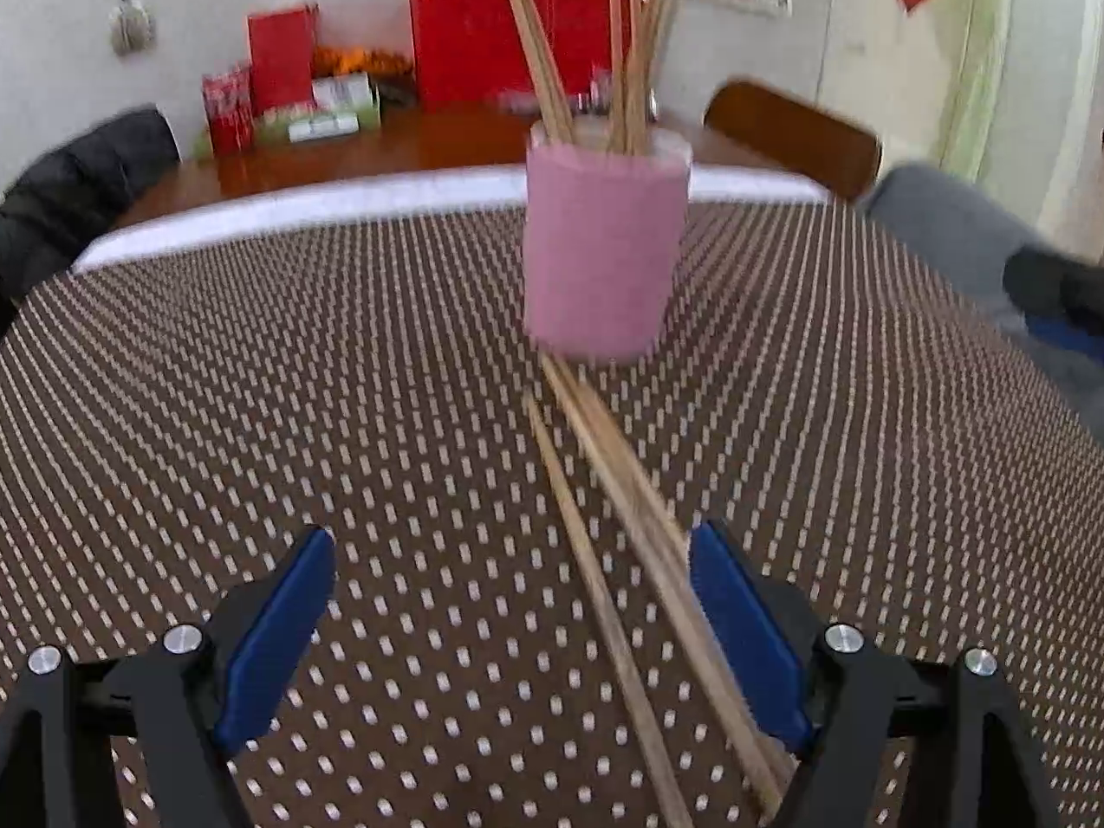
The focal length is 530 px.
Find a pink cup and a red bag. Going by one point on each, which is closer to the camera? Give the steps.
Pink cup: at (603, 217), depth ≈ 23.6 cm
Red bag: at (469, 54), depth ≈ 72.8 cm
Compare the depths: 23.6 < 72.8
Closer: pink cup
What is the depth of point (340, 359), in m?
0.277
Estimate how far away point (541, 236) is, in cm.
25.8
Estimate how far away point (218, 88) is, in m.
0.564
